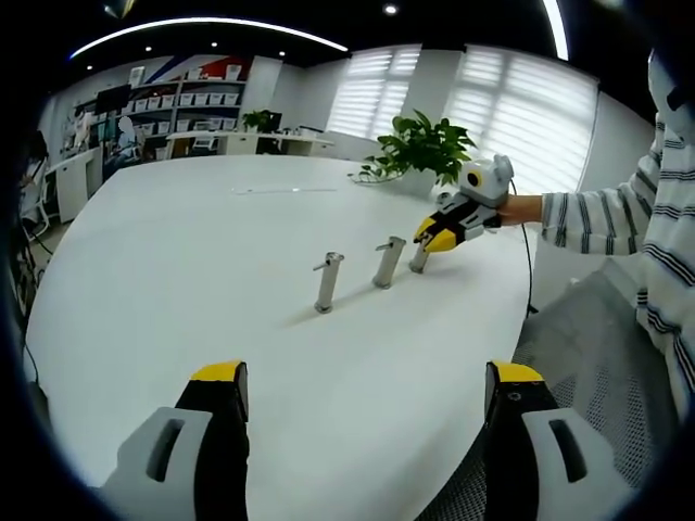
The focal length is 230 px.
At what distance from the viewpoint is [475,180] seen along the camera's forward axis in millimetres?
301

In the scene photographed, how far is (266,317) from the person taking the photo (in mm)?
200

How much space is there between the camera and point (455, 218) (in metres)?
0.342

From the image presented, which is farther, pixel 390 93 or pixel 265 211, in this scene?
pixel 390 93

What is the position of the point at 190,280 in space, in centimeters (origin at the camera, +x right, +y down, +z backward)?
(-19.0, 1.7, -20.1)

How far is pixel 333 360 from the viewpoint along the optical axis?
0.182 metres

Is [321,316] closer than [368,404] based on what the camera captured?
No

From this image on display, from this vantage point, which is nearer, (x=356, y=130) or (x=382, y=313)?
(x=382, y=313)

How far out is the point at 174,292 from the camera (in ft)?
0.589

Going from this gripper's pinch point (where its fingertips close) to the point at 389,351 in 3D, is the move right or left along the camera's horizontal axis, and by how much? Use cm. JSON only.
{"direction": "right", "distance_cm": 2.1}

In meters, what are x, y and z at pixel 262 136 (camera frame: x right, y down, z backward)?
(-1.349, -1.724, -2.521)

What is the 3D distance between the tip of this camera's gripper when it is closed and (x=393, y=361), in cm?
8.9

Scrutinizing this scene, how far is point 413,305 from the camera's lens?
0.908ft

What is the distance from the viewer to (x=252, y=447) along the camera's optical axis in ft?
0.326

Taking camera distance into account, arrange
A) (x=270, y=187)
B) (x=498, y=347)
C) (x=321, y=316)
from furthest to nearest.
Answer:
(x=270, y=187)
(x=498, y=347)
(x=321, y=316)

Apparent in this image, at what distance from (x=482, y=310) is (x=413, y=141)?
727 mm

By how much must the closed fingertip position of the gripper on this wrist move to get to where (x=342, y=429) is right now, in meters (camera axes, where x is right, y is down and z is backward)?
(-0.018, 0.057, -0.016)

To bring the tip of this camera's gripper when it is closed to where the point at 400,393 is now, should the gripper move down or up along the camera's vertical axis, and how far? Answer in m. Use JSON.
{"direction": "down", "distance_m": 0.048}

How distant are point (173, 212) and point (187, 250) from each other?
15.1 centimetres

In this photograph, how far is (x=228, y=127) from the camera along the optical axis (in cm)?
360.3

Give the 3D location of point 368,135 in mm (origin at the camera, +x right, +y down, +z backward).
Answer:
(88, -2003, -3155)

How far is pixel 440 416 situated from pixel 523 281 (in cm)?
46.0

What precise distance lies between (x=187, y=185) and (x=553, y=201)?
785mm

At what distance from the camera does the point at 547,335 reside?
9.63 inches

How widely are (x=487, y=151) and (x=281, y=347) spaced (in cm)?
264.9

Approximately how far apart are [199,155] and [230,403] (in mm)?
4856

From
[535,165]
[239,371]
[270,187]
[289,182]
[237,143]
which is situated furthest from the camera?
[237,143]
